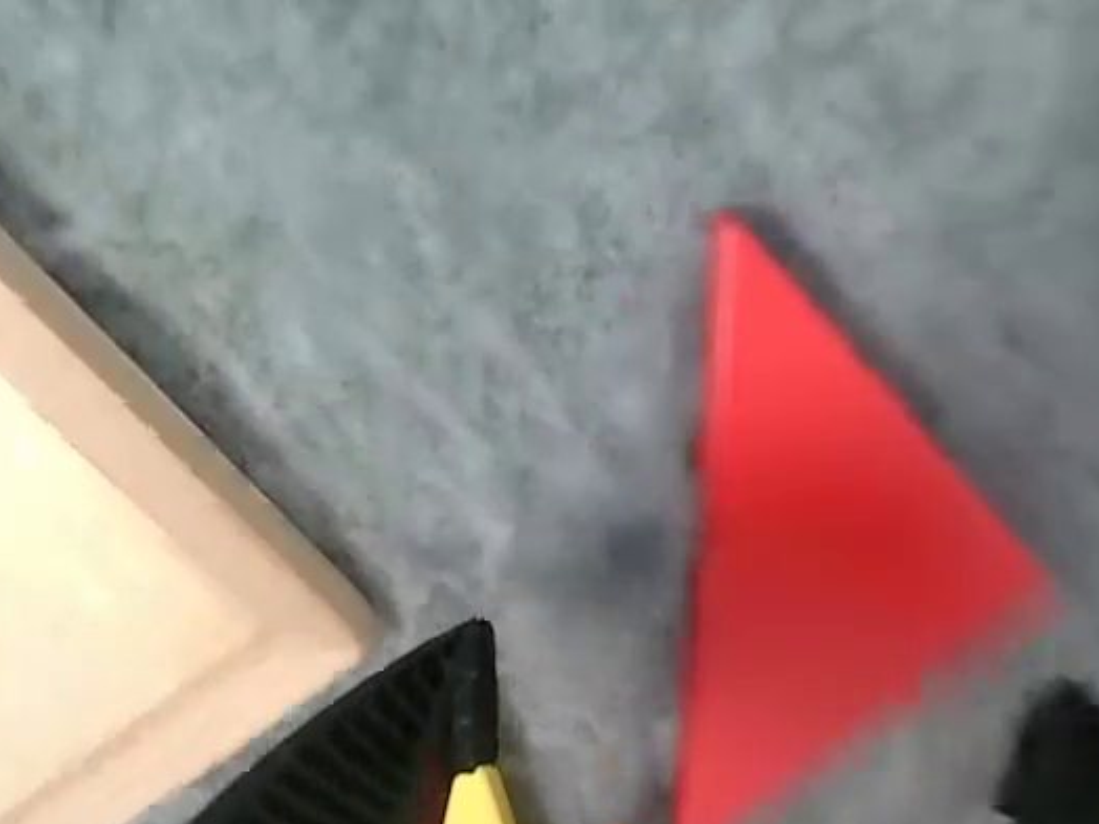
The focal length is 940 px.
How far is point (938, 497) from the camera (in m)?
0.124
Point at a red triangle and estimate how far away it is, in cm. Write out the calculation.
Pixel: (827, 523)
Edges: (697, 537), (1032, 557)
Size in pixels = √((1032 − 697)² + (557 − 537)²) = 336 px
Physical size ≈ 4.5 cm
Depth = focal length × physical size / size in pixels = 940 × 4.5 / 336 = 12.6 cm
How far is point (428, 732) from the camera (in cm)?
10.3
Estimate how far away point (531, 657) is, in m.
0.142
